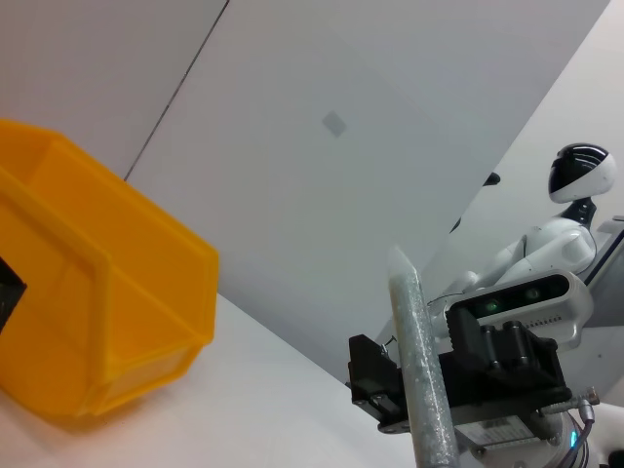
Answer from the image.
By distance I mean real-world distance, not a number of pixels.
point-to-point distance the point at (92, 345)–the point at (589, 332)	1.783 metres
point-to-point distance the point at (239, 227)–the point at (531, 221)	1.815 metres
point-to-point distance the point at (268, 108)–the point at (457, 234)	1.736 metres
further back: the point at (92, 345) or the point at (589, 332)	the point at (589, 332)
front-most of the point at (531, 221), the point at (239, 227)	the point at (239, 227)
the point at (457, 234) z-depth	2.375 metres
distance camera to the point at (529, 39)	0.731 metres
